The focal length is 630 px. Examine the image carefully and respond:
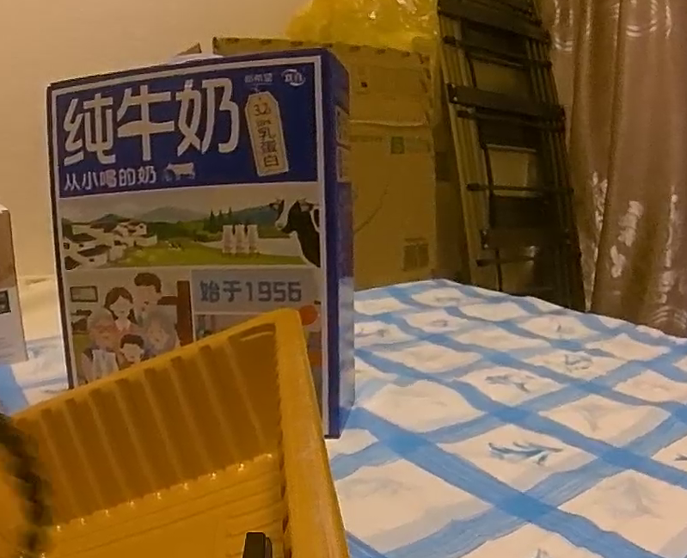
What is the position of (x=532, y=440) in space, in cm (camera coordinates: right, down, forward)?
(14.1, 11.4, 44.8)

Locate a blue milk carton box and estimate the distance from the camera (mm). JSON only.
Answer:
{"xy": [199, 230], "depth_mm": 451}

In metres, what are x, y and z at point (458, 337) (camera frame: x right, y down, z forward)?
(0.135, 0.066, 0.744)

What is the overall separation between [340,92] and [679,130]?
4.612ft

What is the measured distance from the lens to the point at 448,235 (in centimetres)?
158.9

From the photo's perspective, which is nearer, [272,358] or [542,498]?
[272,358]

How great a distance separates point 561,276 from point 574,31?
74.5 centimetres

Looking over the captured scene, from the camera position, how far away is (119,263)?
18.30 inches

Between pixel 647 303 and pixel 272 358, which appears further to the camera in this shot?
pixel 647 303

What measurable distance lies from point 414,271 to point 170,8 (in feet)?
2.599

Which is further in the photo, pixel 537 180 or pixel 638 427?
pixel 537 180

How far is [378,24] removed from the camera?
1308 millimetres

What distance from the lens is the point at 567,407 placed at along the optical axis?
0.512 m

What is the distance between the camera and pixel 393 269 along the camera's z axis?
105.8 cm

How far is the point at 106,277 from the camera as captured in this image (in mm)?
468

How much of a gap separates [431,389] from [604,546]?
10.63 inches

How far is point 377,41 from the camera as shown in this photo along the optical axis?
1.306 meters

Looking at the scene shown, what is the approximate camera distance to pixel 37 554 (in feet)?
0.942

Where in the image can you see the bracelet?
(28, 488)
